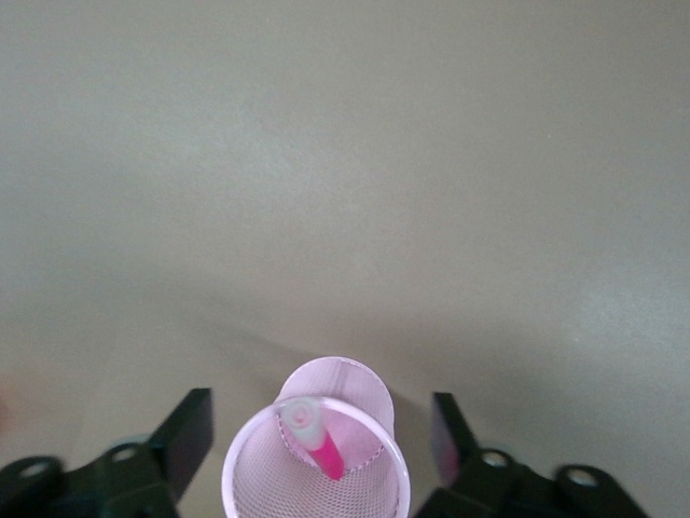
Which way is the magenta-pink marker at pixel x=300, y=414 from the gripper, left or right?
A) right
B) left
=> B
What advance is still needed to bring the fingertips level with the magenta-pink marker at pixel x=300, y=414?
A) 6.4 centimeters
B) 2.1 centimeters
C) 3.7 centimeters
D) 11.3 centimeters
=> B
